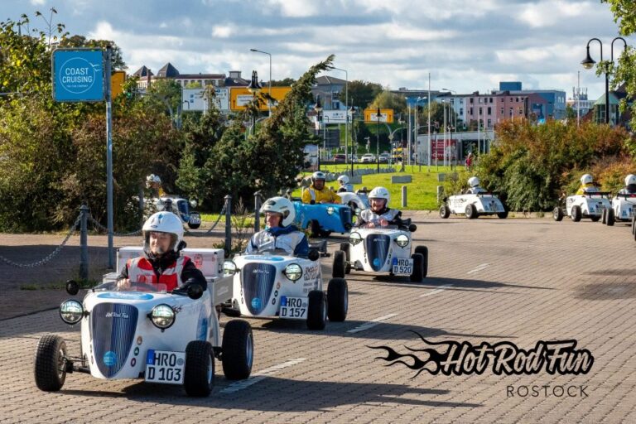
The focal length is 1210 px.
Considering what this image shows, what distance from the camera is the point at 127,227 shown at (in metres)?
33.9

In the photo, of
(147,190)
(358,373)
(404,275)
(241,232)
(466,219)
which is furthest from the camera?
(466,219)

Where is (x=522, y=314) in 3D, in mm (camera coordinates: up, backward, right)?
(-1444, -17141, 2895)

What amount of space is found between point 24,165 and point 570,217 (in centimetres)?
2163

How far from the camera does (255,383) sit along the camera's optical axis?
37.1 feet

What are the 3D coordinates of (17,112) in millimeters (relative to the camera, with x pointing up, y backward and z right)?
(2816, -34250, -8472)

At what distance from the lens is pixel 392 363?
12.7 m

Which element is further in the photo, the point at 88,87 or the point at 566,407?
the point at 88,87

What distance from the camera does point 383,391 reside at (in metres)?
11.0

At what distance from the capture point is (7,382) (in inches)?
448

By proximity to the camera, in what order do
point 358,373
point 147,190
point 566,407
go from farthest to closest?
point 147,190
point 358,373
point 566,407

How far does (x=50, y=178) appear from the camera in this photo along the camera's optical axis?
3403cm

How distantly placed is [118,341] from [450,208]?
41.6m

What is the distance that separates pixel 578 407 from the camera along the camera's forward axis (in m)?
10.1

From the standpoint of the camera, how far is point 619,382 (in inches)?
448

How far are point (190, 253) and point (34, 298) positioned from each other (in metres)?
5.76

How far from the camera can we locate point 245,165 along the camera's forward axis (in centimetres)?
4447

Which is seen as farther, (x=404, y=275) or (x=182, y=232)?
(x=404, y=275)

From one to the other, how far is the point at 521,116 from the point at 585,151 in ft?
25.9

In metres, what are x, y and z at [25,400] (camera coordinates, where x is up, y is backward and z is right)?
(-1.60, -10.30, -2.48)

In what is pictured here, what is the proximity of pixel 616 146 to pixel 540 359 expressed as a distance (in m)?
44.5

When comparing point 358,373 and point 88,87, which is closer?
point 358,373

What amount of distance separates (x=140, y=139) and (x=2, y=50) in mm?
5826
